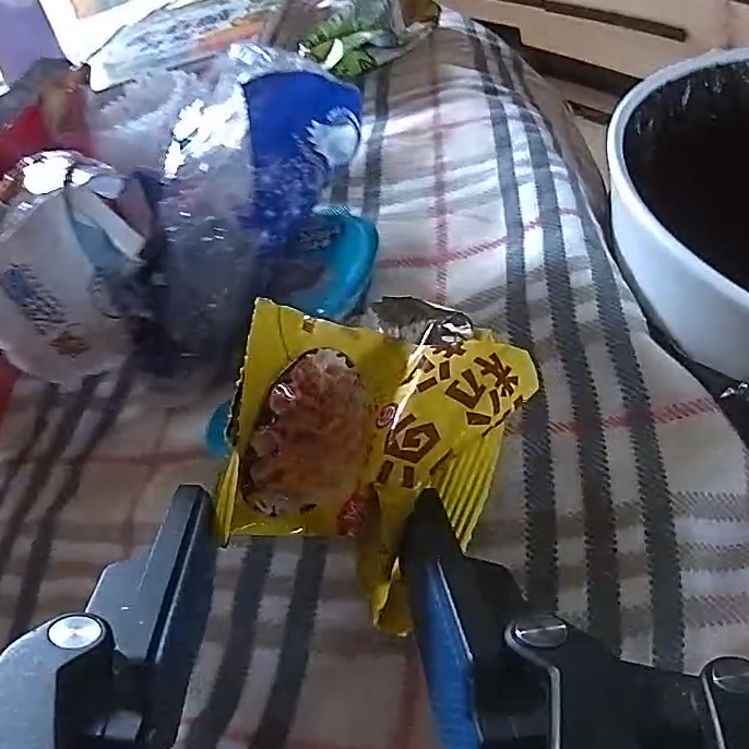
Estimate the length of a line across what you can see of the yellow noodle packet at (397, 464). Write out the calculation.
Actual size ≈ 4.8 cm
Endpoints: (239, 390), (483, 504)
Size in the image = √((483 - 239)² + (504 - 390)²) = 269 px
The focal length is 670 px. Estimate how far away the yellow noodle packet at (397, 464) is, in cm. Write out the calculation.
Depth = focal length × actual size / size in the image = 670 × 4.8 / 269 = 12.0 cm
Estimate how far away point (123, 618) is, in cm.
8.3
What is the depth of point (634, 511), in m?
0.121
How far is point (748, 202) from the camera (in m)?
0.237
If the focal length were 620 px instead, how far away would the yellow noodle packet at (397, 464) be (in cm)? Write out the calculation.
Depth = focal length × actual size / size in the image = 620 × 4.8 / 269 = 11.1 cm
